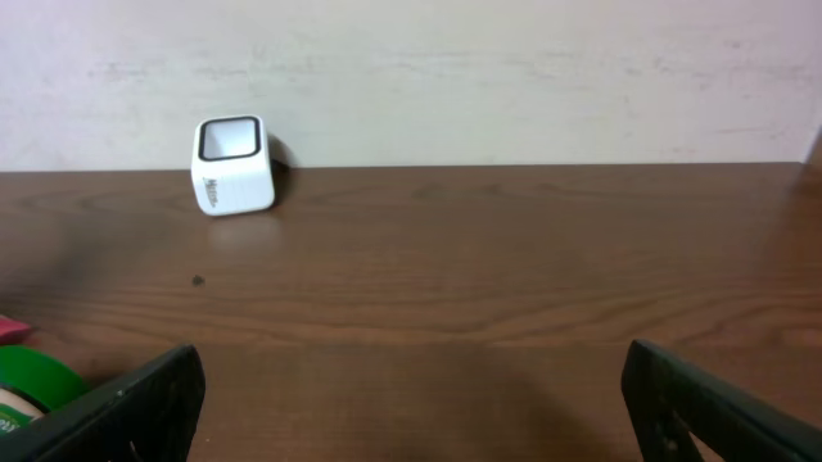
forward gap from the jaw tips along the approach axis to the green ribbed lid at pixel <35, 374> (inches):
4.0
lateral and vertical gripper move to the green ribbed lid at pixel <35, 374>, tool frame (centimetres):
20.8 left, then 9.8 down
